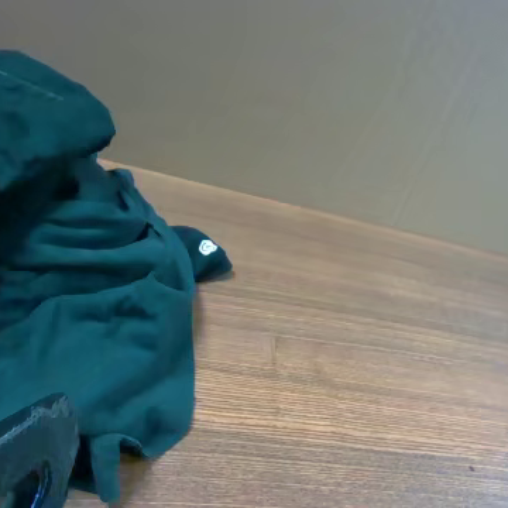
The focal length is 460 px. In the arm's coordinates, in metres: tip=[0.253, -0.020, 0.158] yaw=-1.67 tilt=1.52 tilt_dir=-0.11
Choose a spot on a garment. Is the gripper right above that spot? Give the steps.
Garment: at (23, 288)
Where the gripper would land: below the image
Gap right in the image: about -0.137 m
Gap up in the image: about 0.160 m
Image right, in the arm's axes = (cos(yaw), sin(yaw)) = (cos(-1.67), sin(-1.67)) = (-0.099, -0.995)
Image up, in the arm's axes = (-sin(yaw), cos(yaw)) = (0.995, -0.099)
Move = gap right * image right + gap up * image up = -0.137 * (-0.099, -0.995) + 0.160 * (0.995, -0.099) = (0.173, 0.120) m
Target = tip + move = (0.253, -0.020) + (0.173, 0.120) = (0.426, 0.100) m
Length of the move = sqrt(0.173^2 + 0.120^2) = 0.211 m
Lined up (within 0.02 m)? 0.211 >= 0.02, so no
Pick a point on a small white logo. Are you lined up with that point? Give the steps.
Small white logo: at (208, 247)
Where the gripper would land: below the image
Gap right in the image: about -0.046 m
Gap up in the image: about 0.315 m
Image right, in the arm's axes = (cos(yaw), sin(yaw)) = (cos(-1.67), sin(-1.67)) = (-0.099, -0.995)
Image up, in the arm's axes = (-sin(yaw), cos(yaw)) = (0.995, -0.099)
Move = gap right * image right + gap up * image up = -0.046 * (-0.099, -0.995) + 0.315 * (0.995, -0.099) = (0.318, 0.015) m
Target = tip + move = (0.253, -0.020) + (0.318, 0.015) = (0.571, -0.005) m
Length of the move = sqrt(0.318^2 + 0.015^2) = 0.318 m
Lined up (within 0.02 m)? 0.318 >= 0.02, so no
